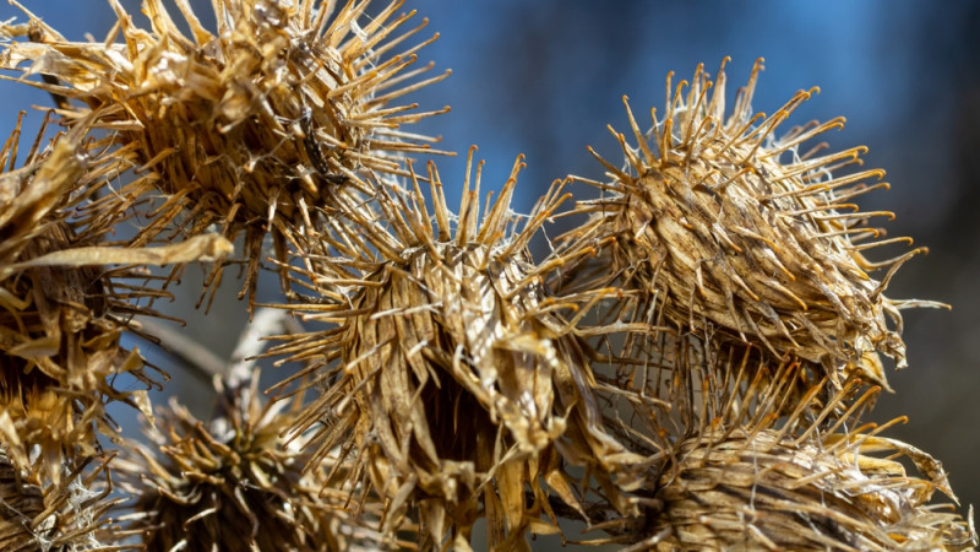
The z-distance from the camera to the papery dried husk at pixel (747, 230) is 7.9 cm.
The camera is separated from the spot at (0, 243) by 7.2 cm.
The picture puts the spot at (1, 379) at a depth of 7.7 cm.
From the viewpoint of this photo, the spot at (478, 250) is 7.8 cm away.
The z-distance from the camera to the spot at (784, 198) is 8.3 cm.
